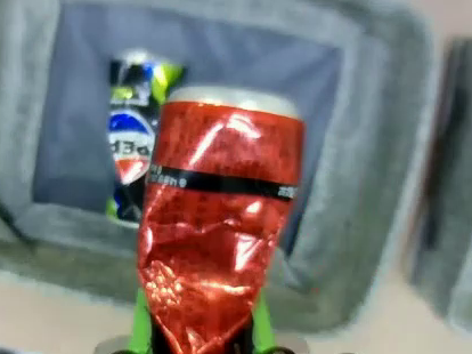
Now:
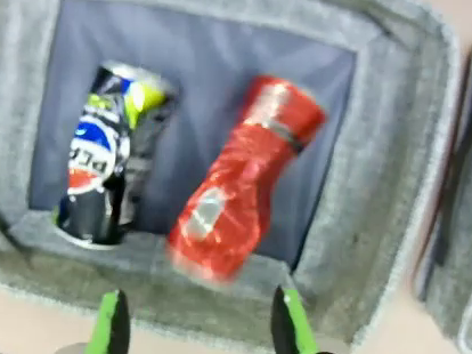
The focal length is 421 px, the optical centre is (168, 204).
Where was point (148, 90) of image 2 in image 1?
moved
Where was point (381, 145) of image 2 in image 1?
[367, 135]
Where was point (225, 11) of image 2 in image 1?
[217, 13]
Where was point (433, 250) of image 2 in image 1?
[423, 233]
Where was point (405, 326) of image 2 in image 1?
[396, 309]
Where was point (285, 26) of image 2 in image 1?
[275, 25]
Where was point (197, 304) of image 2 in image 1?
hidden
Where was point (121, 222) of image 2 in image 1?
moved
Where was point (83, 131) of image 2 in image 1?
moved
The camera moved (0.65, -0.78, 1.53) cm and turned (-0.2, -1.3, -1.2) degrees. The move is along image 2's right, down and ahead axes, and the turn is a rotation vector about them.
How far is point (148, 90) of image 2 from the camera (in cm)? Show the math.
Same point in image 1: it moved, so can't triangulate
Depth ≈ 22.9 cm
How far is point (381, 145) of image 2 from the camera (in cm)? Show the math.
Same point in image 1: (367, 135)
Lens distortion: too large to triangulate
Depth ≈ 26.0 cm
